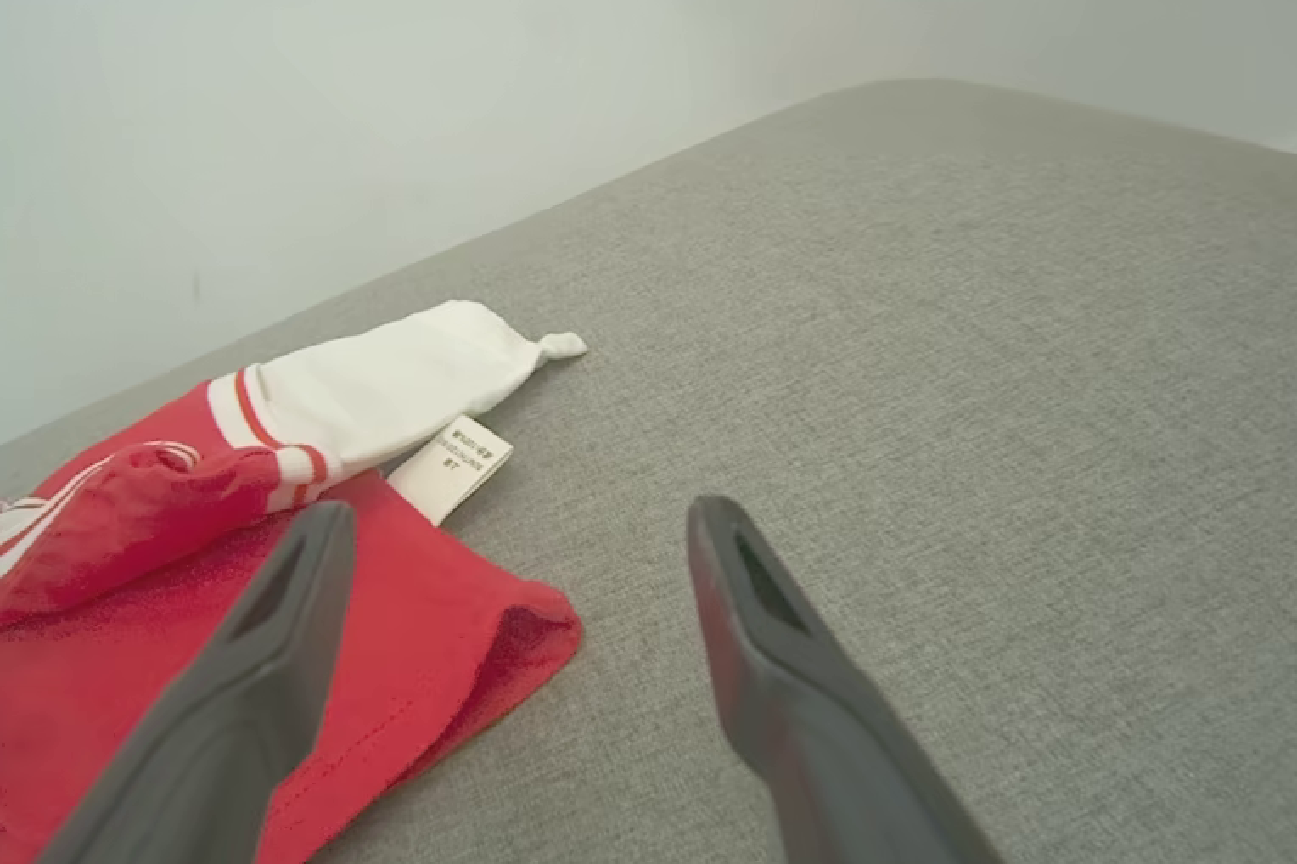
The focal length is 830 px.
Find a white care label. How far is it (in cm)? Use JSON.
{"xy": [462, 454], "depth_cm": 24.8}
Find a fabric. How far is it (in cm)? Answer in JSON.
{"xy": [1150, 403], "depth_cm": 21.0}
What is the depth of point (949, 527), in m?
0.201
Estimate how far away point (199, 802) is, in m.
0.070
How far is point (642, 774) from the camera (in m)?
0.178
